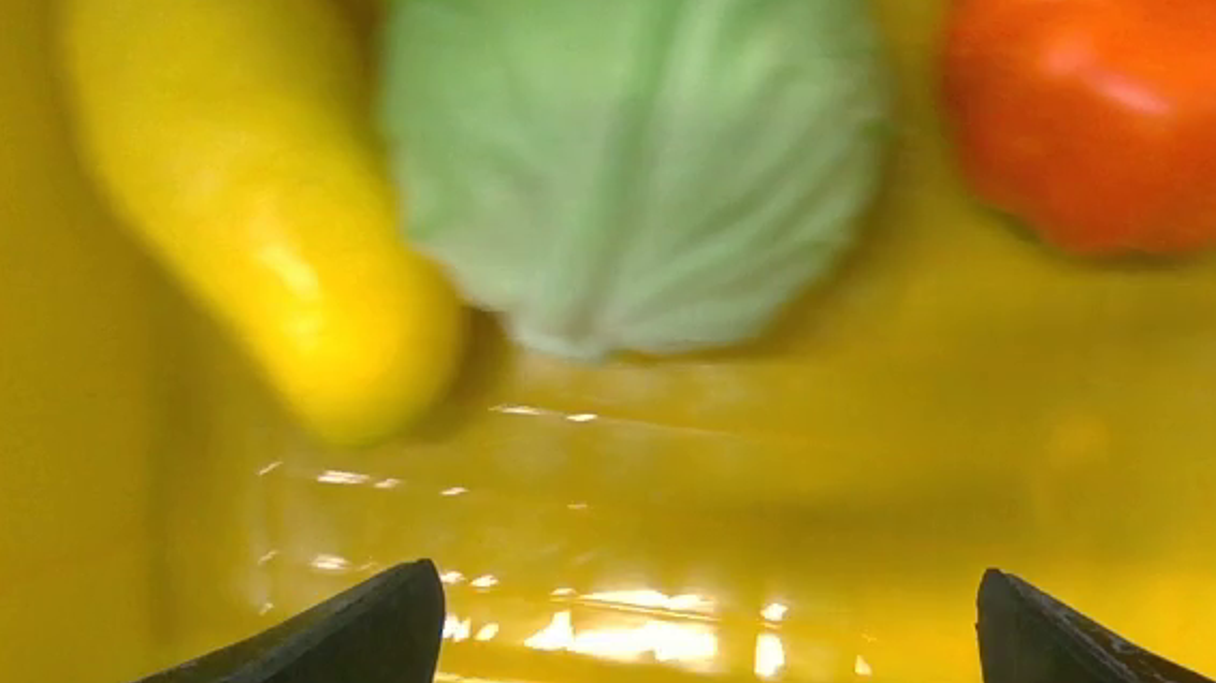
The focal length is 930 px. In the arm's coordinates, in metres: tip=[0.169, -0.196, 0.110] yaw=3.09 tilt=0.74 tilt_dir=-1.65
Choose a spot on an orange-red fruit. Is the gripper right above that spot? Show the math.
Orange-red fruit: pixel (1148, 89)
Spot straight below the gripper: (716, 492)
Offset right in the picture ~ 0.078 m
Offset up in the picture ~ 0.085 m
Picture right, in the arm's axes = (cos(yaw), sin(yaw)) = (cos(3.09), sin(3.09)) = (-0.999, 0.052)
Picture up, in the arm's axes = (-sin(yaw), cos(yaw)) = (-0.052, -0.999)
Move = offset right * picture right + offset up * picture up = 0.078 * (-0.999, 0.052) + 0.085 * (-0.052, -0.999) = (-0.082, -0.081) m
Goal = tip + move = (0.169, -0.196) + (-0.082, -0.081) = (0.087, -0.277) m
Distance to move = sqrt((-0.082)**2 + (-0.081)**2) = 0.115 m
Lined up (within 0.02 m)? 0.115 >= 0.02, so no
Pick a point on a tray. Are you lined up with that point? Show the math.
Tray: pixel (804, 497)
Spot straight below the gripper: (716, 492)
Offset right in the picture ~ 0.023 m
Offset up in the picture ~ -0.001 m
Picture right, in the arm's axes = (cos(yaw), sin(yaw)) = (cos(3.09), sin(3.09)) = (-0.999, 0.052)
Picture up, in the arm's axes = (-sin(yaw), cos(yaw)) = (-0.052, -0.999)
Move = offset right * picture right + offset up * picture up = 0.023 * (-0.999, 0.052) + (-0.001) * (-0.052, -0.999) = (-0.023, 0.002) m
Goal = tip + move = (0.169, -0.196) + (-0.023, 0.002) = (0.146, -0.194) m
Distance to move = sqrt((-0.023)**2 + 0.002**2) = 0.023 m
Lined up (within 0.02 m)? 0.023 >= 0.02, so no
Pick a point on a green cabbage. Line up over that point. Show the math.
Green cabbage: pixel (632, 142)
Spot straight below the gripper: (716, 492)
Offset right in the picture ~ -0.013 m
Offset up in the picture ~ 0.072 m
Picture right, in the arm's axes = (cos(yaw), sin(yaw)) = (cos(3.09), sin(3.09)) = (-0.999, 0.052)
Picture up, in the arm's axes = (-sin(yaw), cos(yaw)) = (-0.052, -0.999)
Move = offset right * picture right + offset up * picture up = -0.013 * (-0.999, 0.052) + 0.072 * (-0.052, -0.999) = (0.009, -0.073) m
Goal = tip + move = (0.169, -0.196) + (0.009, -0.073) = (0.178, -0.269) m
Distance to move = sqrt(0.009**2 + (-0.073)**2) = 0.074 m
Lined up before the move (within 0.02 m)? 0.074 >= 0.02, so no
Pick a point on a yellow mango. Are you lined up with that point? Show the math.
Yellow mango: pixel (256, 196)
Spot straight below the gripper: (716, 492)
Offset right in the picture ~ -0.093 m
Offset up in the picture ~ 0.068 m
Picture right, in the arm's axes = (cos(yaw), sin(yaw)) = (cos(3.09), sin(3.09)) = (-0.999, 0.052)
Picture up, in the arm's axes = (-sin(yaw), cos(yaw)) = (-0.052, -0.999)
Move = offset right * picture right + offset up * picture up = -0.093 * (-0.999, 0.052) + 0.068 * (-0.052, -0.999) = (0.089, -0.073) m
Goal = tip + move = (0.169, -0.196) + (0.089, -0.073) = (0.258, -0.269) m
Distance to move = sqrt(0.089**2 + (-0.073)**2) = 0.115 m
Lined up (within 0.02 m)? 0.115 >= 0.02, so no
